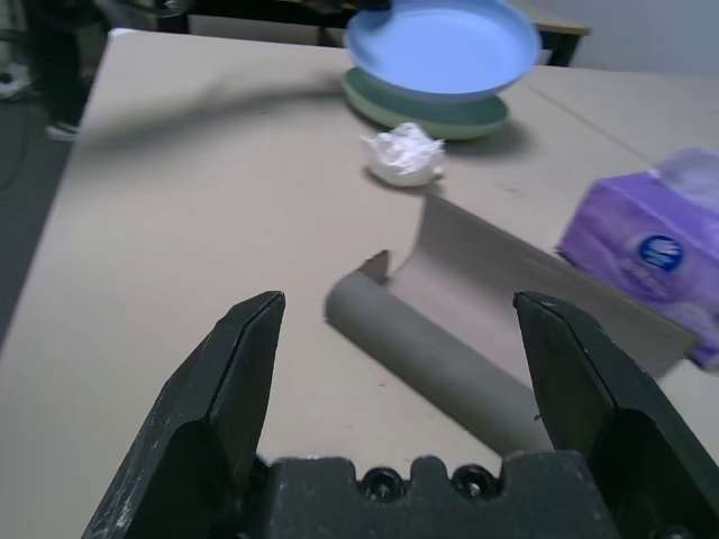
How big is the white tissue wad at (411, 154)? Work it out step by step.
True size ≈ 6.2 cm
Edges: (367, 166), (441, 147)
Apparent size = √((441 − 367)² + (166 − 147)²) = 76 px
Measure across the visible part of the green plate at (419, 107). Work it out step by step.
True size ≈ 16.5 cm
Edges: (345, 93), (501, 124)
Apparent size = √((501 − 345)² + (124 − 93)²) = 159 px
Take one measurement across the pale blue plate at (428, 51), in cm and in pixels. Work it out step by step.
True size ≈ 18.3 cm
Edges: (349, 51), (538, 51)
Apparent size = 538 − 349 = 189 px
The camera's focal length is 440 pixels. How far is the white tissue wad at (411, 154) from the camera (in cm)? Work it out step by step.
Distance = focal length × true size ÷ apparent size = 440 × 6.2 ÷ 76 = 35.9 cm
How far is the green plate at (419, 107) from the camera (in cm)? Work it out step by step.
Distance = focal length × true size ÷ apparent size = 440 × 16.5 ÷ 159 = 45.7 cm
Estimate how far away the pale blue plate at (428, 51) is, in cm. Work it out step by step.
Distance = focal length × true size ÷ apparent size = 440 × 18.3 ÷ 189 = 42.6 cm
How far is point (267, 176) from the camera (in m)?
0.35
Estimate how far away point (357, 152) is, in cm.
41.0
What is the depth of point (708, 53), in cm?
114.6
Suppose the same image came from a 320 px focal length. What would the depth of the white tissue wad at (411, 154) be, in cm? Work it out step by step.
Distance = focal length × true size ÷ apparent size = 320 × 6.2 ÷ 76 = 26.1 cm
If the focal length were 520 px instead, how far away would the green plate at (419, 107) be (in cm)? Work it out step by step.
Distance = focal length × true size ÷ apparent size = 520 × 16.5 ÷ 159 = 54.0 cm
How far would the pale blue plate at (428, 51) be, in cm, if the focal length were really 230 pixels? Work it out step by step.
Distance = focal length × true size ÷ apparent size = 230 × 18.3 ÷ 189 = 22.3 cm
